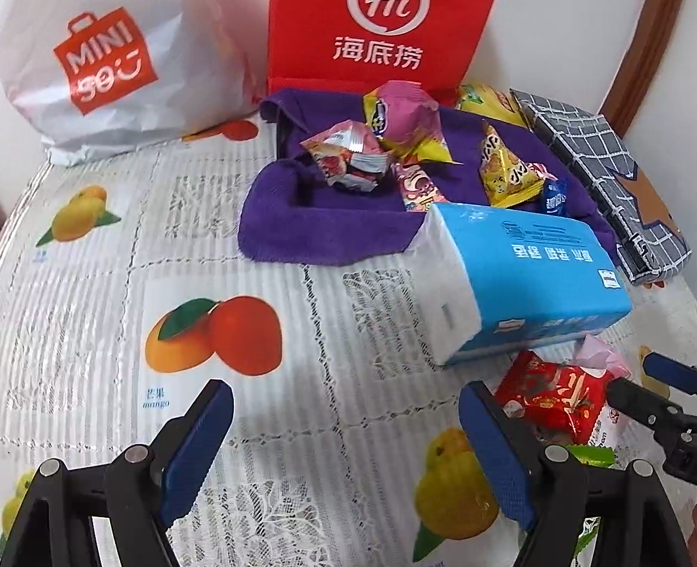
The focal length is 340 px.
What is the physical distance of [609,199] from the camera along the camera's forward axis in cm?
29.8

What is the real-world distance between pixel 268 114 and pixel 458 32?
0.752 ft

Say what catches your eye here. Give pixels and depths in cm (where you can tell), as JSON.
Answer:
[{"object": "fruit-print tablecloth", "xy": [221, 254], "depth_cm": 21.6}, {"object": "red-white packet", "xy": [347, 158], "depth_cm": 22.5}, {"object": "white Miniso plastic bag", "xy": [106, 40]}, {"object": "crumpled pink-and-yellow bag", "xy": [404, 120], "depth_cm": 23.4}, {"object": "red snack packet", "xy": [552, 397], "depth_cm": 15.5}, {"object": "red paper bag", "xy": [380, 2]}]

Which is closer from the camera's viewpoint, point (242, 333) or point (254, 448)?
point (254, 448)

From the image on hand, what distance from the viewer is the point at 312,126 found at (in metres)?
0.324

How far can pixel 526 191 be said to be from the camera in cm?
29.0

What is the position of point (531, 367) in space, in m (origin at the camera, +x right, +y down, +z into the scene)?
(0.113, 0.050, 0.180)

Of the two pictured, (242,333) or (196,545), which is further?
(242,333)

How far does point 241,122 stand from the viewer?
0.326 metres

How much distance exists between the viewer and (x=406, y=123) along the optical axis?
0.774 feet

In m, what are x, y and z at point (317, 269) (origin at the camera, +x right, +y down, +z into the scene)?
(-0.021, -0.009, 0.221)

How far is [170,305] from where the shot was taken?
18.6 centimetres

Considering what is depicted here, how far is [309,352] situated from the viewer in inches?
7.29

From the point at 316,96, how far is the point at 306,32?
7.4 cm

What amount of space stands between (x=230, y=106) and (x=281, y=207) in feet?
0.653

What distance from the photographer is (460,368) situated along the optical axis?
0.194 meters

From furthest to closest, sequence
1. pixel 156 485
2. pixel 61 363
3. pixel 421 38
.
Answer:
pixel 421 38 > pixel 61 363 > pixel 156 485

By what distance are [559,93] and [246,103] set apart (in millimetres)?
571
